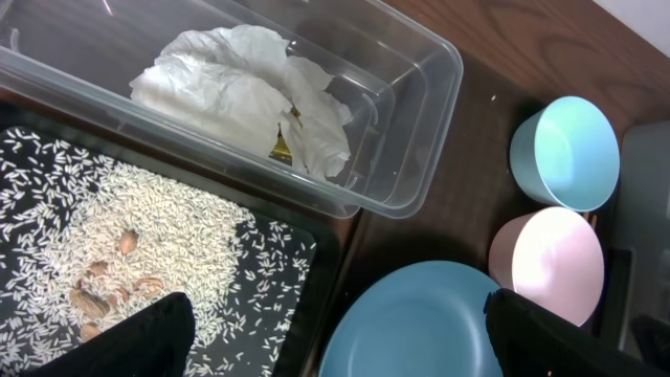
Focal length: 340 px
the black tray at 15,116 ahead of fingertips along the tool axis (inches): 6.6
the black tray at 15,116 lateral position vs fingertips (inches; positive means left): 9.1
